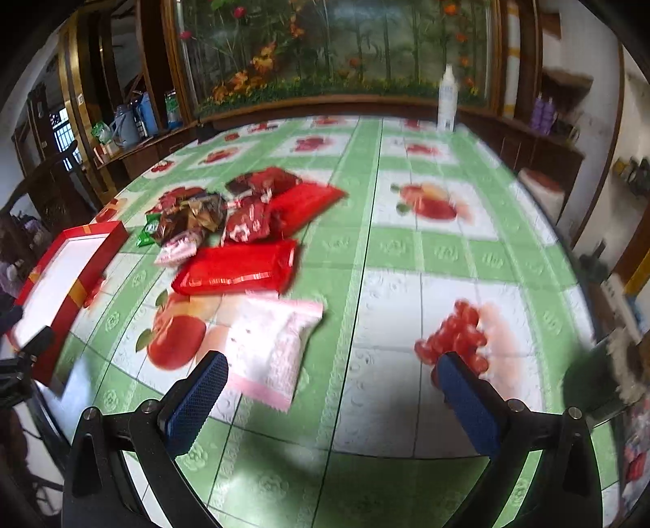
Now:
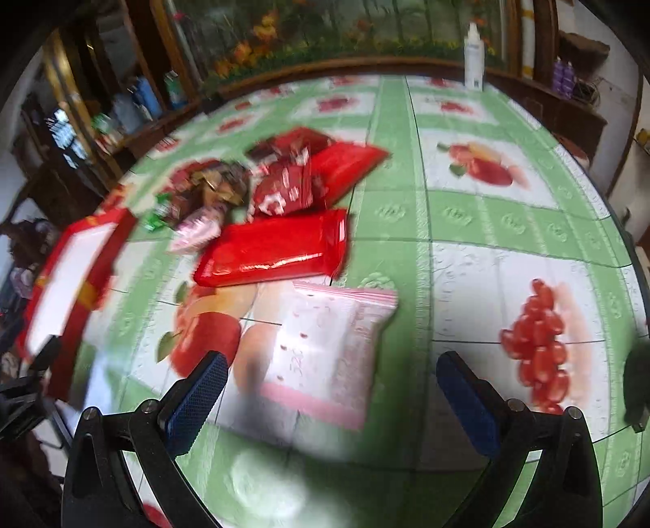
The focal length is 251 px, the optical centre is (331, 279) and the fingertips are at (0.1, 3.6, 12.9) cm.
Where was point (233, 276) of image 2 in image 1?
[203, 287]
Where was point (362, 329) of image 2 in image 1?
[292, 329]
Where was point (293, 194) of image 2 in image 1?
[256, 226]
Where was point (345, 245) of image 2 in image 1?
[292, 268]
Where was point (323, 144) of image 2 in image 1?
[291, 183]
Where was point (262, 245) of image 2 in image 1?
[228, 265]
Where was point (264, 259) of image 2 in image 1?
[228, 276]
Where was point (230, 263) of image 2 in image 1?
[202, 277]
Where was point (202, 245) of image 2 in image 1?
[181, 261]
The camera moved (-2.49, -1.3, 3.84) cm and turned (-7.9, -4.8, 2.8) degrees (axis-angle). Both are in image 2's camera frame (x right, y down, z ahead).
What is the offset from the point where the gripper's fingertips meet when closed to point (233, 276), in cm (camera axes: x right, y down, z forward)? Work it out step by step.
Match in image 1: (203, 287)
Lens distortion: too large to triangulate
Depth ~ 15.4 cm
Right of the camera ~ -6.4 cm
Down from the camera ~ -0.2 cm
Offset = (right, down, depth) - fingertips = (-6.4, -0.2, 15.4) - (0.1, 3.6, 12.9) = (-6.5, -3.8, 2.5) cm
Would the fingertips close on that exact spot? no
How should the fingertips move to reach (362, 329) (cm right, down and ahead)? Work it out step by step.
Match in image 1: (292, 329)
Lens distortion: small
Corrected for the turn = (292, 329) rotated by (7.9, 4.8, -2.8) degrees = (315, 295)
Disparity in x = 315 - 362 = -47 px
Pixels from centre = 315 - 331 = -16 px
Depth = (focal length * move right - pixels from centre * move ahead) / disparity = (251 * (-2.49) - (-16) * 3.84) / (-47) = (-624.99 - (-61.44)) / (-47) = -563.55 / (-47) = 12.0 cm
Right of the camera = (x - centre x) * depth / focal length = (362 - 331) * 12.0 / 251 = 1.5 cm
Down from the camera = (y - centre y) * depth / focal length = (329 - 279) * 12.0 / 251 = 2.4 cm
Offset = (right, down, depth) - fingertips = (1.5, 2.4, 12.0) - (0.1, 3.6, 12.9) = (1.4, -1.2, -0.9) cm
Would the fingertips close on that exact spot? maybe
